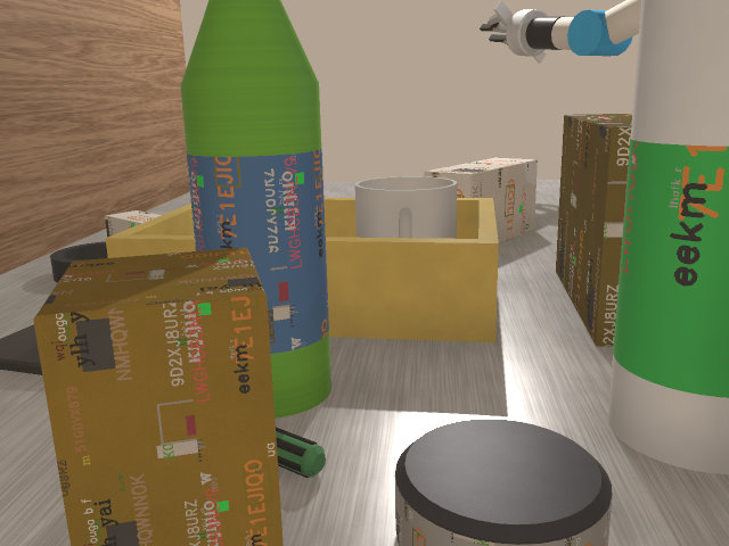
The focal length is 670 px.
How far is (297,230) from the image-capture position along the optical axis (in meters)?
0.365

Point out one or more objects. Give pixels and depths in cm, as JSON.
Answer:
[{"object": "can", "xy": [500, 488], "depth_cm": 25.3}, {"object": "box", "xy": [163, 400], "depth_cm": 21.1}]

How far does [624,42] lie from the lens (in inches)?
35.62

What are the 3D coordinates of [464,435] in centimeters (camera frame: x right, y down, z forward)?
(4.4, 7.1, 29.2)

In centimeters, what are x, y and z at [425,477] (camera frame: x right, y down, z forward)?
(2.4, 8.0, 26.1)

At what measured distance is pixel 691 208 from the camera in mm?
297

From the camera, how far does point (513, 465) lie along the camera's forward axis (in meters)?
0.268

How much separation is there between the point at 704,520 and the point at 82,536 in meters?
0.248

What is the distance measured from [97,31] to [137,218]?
0.354 meters

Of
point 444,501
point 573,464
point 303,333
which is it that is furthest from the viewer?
point 303,333

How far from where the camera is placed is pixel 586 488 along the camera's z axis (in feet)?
0.825

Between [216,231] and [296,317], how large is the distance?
6.5cm

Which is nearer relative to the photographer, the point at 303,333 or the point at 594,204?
the point at 303,333

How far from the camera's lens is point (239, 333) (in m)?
0.212

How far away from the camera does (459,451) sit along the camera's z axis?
280 mm

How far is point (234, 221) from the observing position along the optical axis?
0.355 metres

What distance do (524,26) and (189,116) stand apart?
785mm

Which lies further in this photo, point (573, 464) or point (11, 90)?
point (11, 90)
